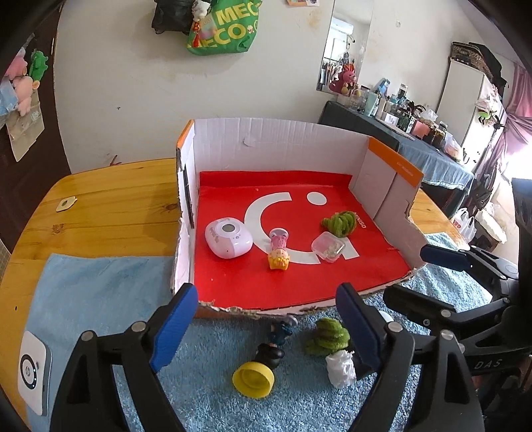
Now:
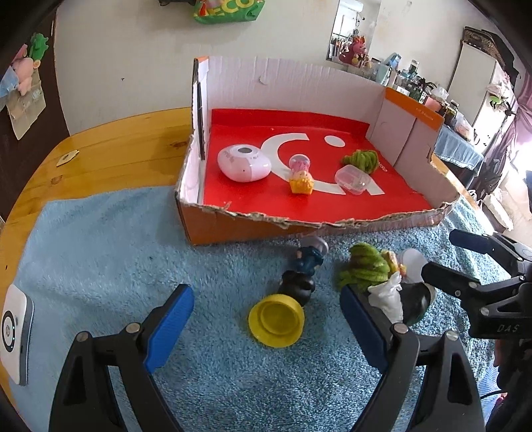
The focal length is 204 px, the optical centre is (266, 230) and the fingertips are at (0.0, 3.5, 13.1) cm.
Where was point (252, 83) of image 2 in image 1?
[237, 146]
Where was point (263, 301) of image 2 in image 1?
[242, 368]
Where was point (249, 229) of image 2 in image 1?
[231, 314]
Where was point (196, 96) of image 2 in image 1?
[182, 180]
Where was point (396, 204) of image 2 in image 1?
[369, 267]
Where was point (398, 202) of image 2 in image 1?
[372, 263]
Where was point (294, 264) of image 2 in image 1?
[268, 336]
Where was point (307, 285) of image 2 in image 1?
[276, 356]
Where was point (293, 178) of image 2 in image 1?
[271, 255]
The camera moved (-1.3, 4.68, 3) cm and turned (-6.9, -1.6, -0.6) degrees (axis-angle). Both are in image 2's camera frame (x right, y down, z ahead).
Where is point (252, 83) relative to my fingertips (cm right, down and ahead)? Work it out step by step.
In image 1: (237, 146)
Lens distortion: too large to triangulate
Estimated depth ≈ 22.1 cm
Right of the camera ≈ -1.9 cm
Down from the camera ≈ -19.5 cm
From the fingertips = (right, down, depth) - fingertips = (-1.9, -19.5, 22.1) - (0.0, 3.5, 13.1) = (-1.9, -23.0, 9.0) cm
Would closing now pinch that exact spot? no
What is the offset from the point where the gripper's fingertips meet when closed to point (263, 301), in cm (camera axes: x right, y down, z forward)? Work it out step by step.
In image 1: (242, 368)
Lens distortion: too large to triangulate
Estimated depth ≈ 10.4 cm
Right of the camera ≈ -0.2 cm
Down from the camera ≈ 3.8 cm
From the fingertips = (right, down, depth) - fingertips = (-0.2, 3.8, 10.4) - (0.0, 3.5, 13.1) = (-0.2, 0.3, -2.7) cm
Would closing now pinch that exact spot? maybe
